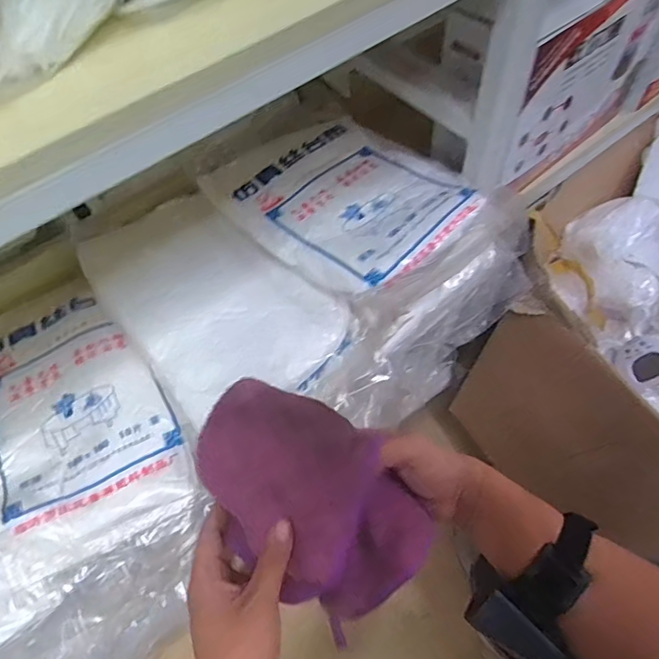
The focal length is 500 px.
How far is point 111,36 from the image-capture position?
0.33 metres

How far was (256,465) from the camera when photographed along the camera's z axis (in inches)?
15.58

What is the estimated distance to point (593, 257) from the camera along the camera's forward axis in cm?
95.1

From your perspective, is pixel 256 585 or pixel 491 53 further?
pixel 491 53

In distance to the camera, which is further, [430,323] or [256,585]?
[430,323]

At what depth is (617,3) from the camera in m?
0.57

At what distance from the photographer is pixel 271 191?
0.64 meters

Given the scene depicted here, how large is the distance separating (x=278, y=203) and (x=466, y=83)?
0.27 m

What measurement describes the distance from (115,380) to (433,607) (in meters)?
0.71

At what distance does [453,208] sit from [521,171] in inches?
7.61

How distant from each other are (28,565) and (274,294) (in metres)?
0.36

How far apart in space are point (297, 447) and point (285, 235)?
0.29 meters

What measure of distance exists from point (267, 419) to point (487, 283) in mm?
391

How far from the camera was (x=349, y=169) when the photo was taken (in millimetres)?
652

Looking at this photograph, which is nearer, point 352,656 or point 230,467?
point 230,467

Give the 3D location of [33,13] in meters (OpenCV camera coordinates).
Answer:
(-0.168, -0.179, 0.284)

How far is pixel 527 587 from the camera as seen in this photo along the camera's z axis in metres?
0.38

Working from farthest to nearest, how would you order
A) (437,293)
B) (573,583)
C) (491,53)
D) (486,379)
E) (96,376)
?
1. (486,379)
2. (437,293)
3. (96,376)
4. (491,53)
5. (573,583)

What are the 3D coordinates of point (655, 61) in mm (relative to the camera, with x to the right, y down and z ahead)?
(491, -405, 756)

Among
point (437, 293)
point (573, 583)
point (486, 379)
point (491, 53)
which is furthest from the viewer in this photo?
point (486, 379)

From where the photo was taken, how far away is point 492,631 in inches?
15.15

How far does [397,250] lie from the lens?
549 millimetres

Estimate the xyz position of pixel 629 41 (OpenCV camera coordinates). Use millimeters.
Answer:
(401, -385, 670)
